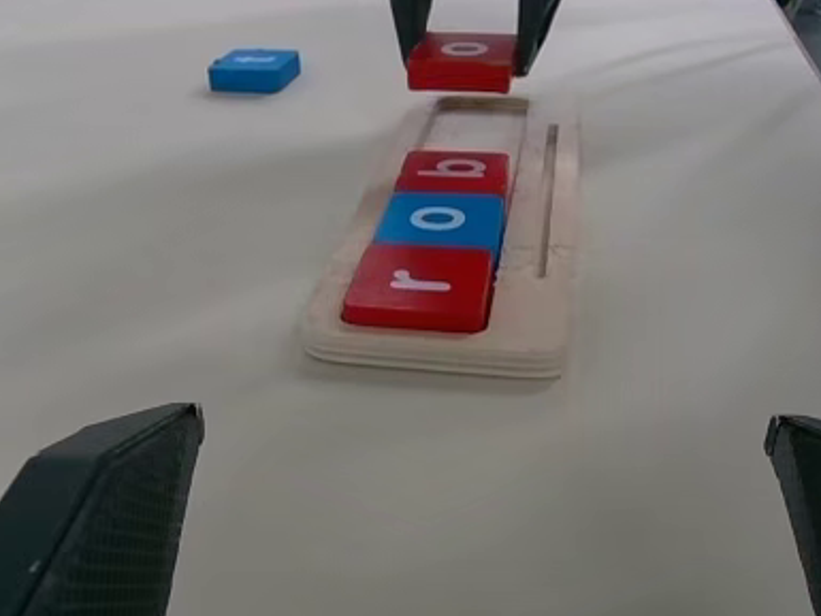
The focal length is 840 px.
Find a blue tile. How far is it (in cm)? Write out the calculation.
Pixel: (423, 220)
Opposite edges: (388, 212), (502, 228)
Size in the image = sqrt((502 - 388)^2 + (228 - 212)^2) = 115 px
Physical size ≈ 2.9 cm
Distance from the camera = focal length * physical size / size in the image = 840 * 2.9 / 115 = 21.2 cm
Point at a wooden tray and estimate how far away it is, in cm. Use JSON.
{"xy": [523, 344], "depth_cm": 16.7}
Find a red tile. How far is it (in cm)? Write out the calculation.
Pixel: (406, 286)
Opposite edges: (350, 283), (488, 292)
Size in the image = sqrt((488 - 350)^2 + (292 - 283)^2) = 138 px
Physical size ≈ 3.0 cm
Distance from the camera = focal length * physical size / size in the image = 840 * 3.0 / 138 = 18.3 cm
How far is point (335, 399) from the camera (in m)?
0.166
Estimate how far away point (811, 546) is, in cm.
9.2
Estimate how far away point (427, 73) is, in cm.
26.8
